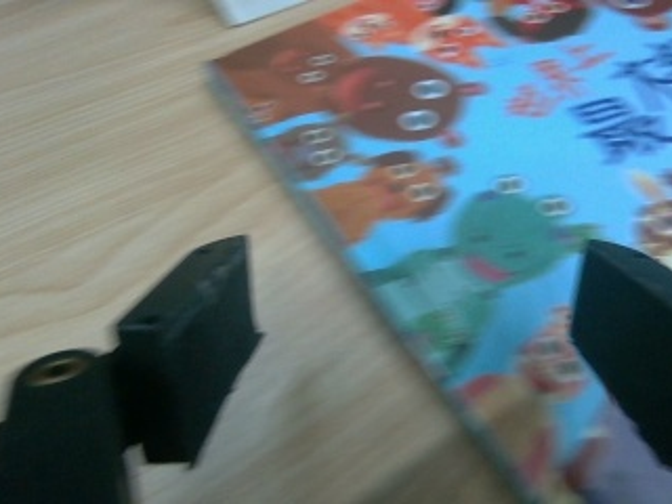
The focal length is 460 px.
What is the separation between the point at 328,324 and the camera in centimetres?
12.6

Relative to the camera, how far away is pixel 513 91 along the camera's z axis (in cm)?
15.2

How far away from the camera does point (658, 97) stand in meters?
0.145

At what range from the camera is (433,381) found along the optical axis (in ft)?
0.379

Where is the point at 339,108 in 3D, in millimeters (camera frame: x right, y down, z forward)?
(1, -49, 155)

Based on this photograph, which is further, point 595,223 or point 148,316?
point 595,223

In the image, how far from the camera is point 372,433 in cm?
11.1

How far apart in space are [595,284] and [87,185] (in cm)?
15.6

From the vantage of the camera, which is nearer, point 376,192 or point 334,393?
point 334,393

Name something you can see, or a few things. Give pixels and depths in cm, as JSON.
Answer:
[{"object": "book", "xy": [576, 158], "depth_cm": 13.7}]

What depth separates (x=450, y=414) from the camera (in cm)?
11.1

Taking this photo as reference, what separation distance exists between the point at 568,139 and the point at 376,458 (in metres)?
0.113

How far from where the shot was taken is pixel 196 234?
0.145 m

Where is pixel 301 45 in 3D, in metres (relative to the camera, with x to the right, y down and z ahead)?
(-0.013, -0.078, 0.172)

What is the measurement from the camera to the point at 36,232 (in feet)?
0.495

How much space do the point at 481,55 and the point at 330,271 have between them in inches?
3.89

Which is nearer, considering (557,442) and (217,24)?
(557,442)
